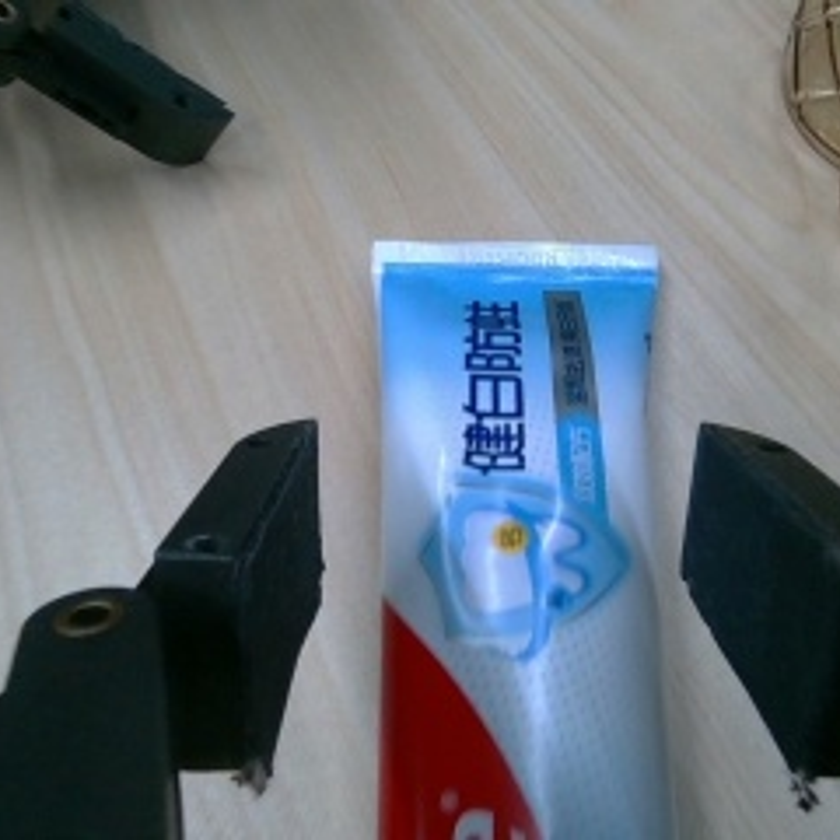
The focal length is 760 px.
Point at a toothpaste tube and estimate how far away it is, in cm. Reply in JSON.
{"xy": [519, 736], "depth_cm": 10.3}
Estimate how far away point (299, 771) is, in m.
0.130
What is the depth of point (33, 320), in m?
0.176
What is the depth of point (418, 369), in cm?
13.9
